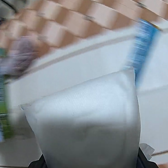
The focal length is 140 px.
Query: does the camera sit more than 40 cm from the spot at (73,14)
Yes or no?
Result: No
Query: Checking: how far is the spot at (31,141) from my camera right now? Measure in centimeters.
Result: Roughly 30.0 cm
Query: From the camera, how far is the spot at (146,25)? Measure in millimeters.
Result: Roughly 251 mm
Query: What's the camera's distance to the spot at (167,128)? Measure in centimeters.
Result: Roughly 20.8 cm
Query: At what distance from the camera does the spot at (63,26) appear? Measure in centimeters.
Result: Roughly 31.7 cm
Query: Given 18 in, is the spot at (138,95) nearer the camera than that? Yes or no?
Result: Yes
